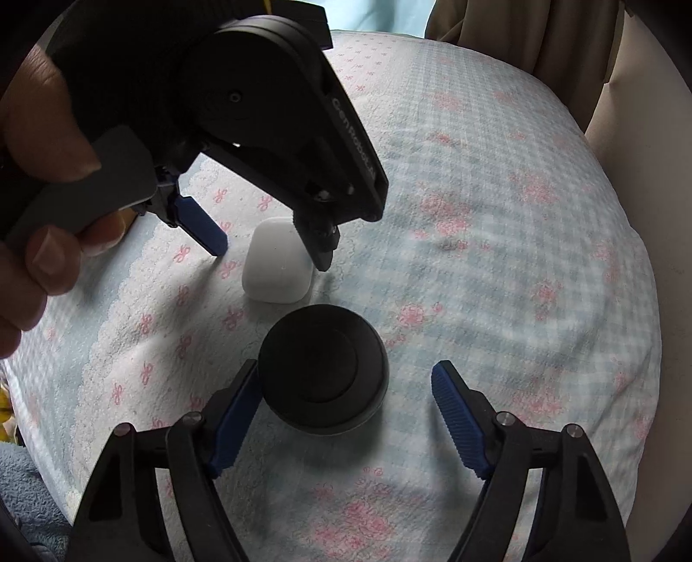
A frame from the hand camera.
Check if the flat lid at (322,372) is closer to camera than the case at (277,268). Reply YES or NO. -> YES
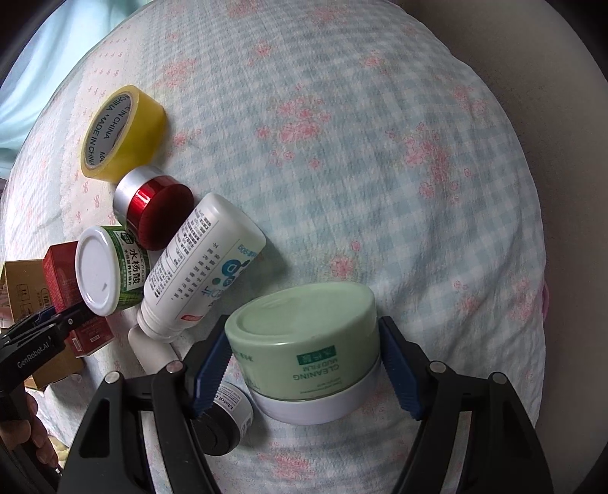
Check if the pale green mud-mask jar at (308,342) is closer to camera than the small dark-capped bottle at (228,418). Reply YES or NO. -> YES
